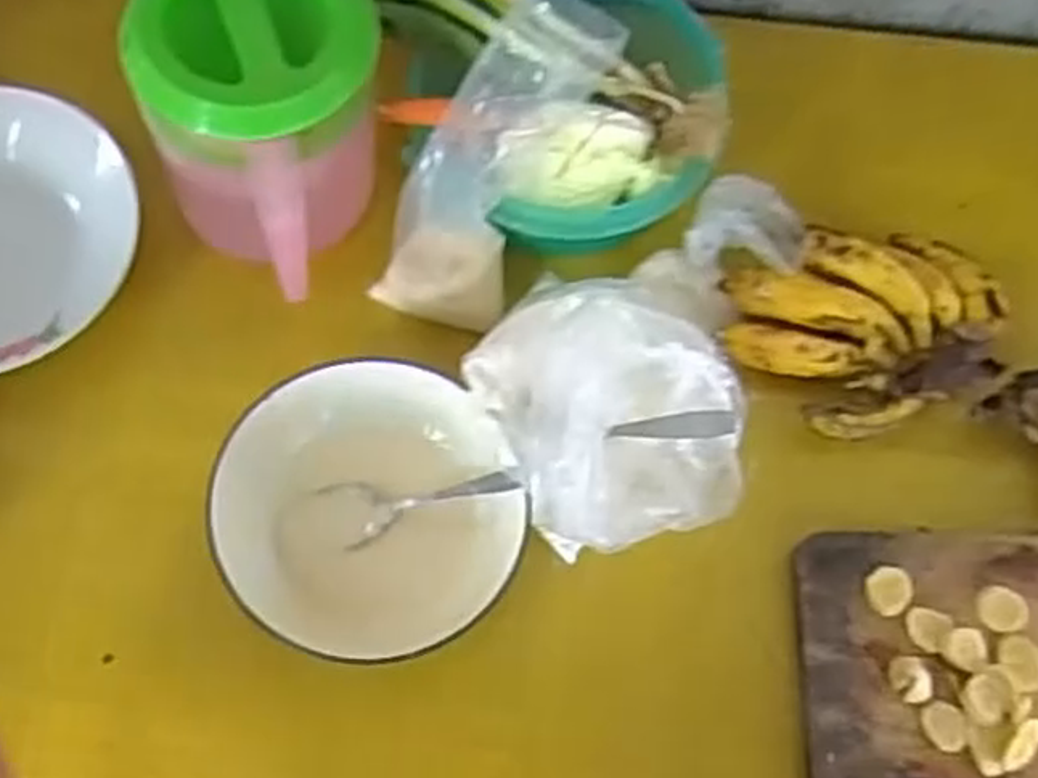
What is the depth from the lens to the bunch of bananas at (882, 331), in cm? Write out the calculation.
Edges: (724, 331), (1001, 331)
True span across the line of sight ≈ 16.5 cm
Span in pixels = 1001 - 724 = 277 px
Focal length ≈ 1150 px
Distance = focal length · true span / span in pixels = 1150 · 16.5 / 277 = 68.5 cm
